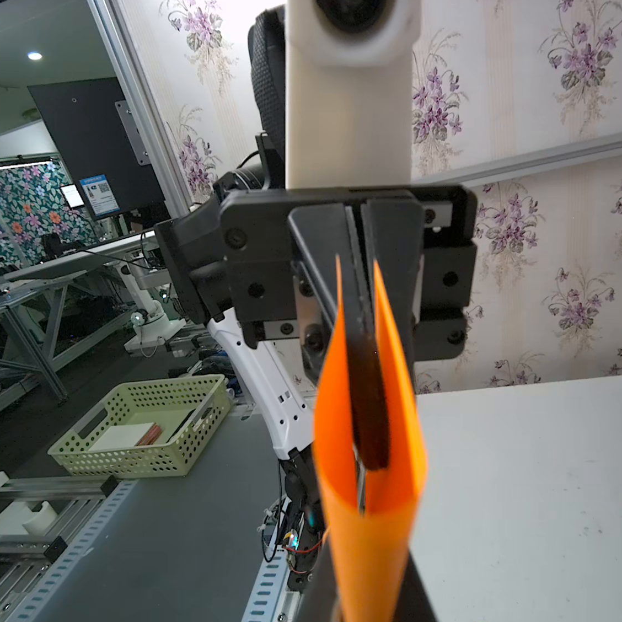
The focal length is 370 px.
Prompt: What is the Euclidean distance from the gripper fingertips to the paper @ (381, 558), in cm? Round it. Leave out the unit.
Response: 4

